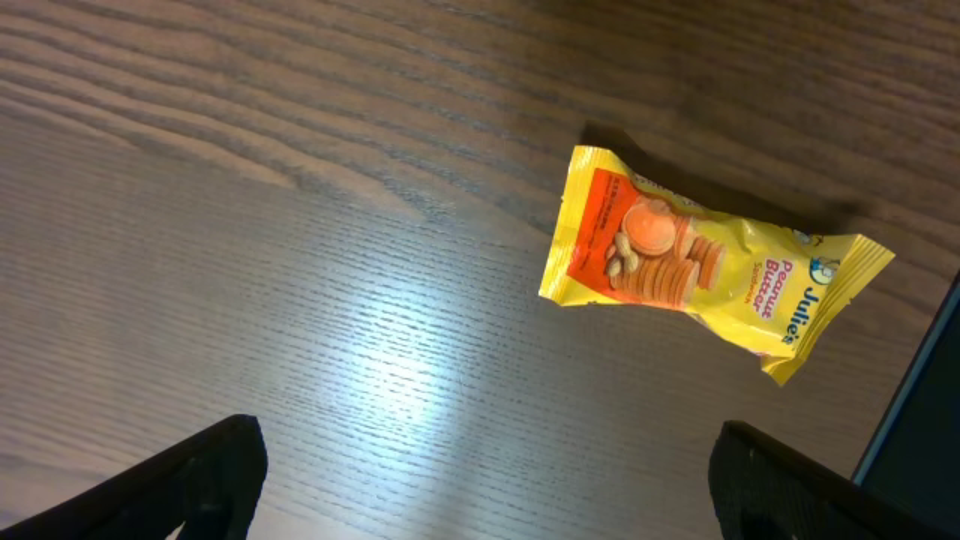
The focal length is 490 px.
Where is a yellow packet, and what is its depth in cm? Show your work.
Location: (648, 249)
Edges: (558, 221), (836, 314)
Span in the image = √((836 - 558)² + (314 - 221)²) = 293 px
Actual span ≈ 11.3 cm
Distance from the camera = focal length × actual span / span in the image = 490 × 11.3 / 293 = 18.9 cm
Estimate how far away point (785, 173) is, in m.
0.201
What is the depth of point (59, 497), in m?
0.280
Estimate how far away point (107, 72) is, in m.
0.213
